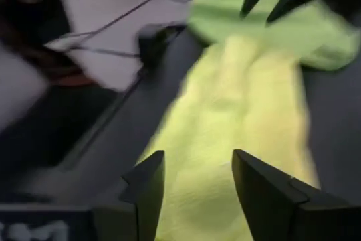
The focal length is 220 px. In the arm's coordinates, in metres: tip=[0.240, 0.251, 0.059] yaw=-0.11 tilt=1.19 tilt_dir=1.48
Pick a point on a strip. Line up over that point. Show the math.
Strip: at (243, 114)
Going straight down, the gripper lands at: (196, 213)
Gap right in the image ~ 0.052 m
Gap up in the image ~ 0.096 m
Image right, in the arm's axes = (cos(yaw), sin(yaw)) = (cos(-0.11), sin(-0.11)) = (0.994, -0.110)
Image up, in the arm's axes = (-sin(yaw), cos(yaw)) = (0.110, 0.994)
Move = gap right * image right + gap up * image up = 0.052 * (0.994, -0.110) + 0.096 * (0.110, 0.994) = (0.062, 0.090) m
New position = tip + move = (0.240, 0.251) + (0.062, 0.090) = (0.302, 0.341) m
Distance to move = sqrt(0.062**2 + 0.090**2) = 0.109 m
Lined up before moving (within 0.02 m)? 0.109 >= 0.02, so no
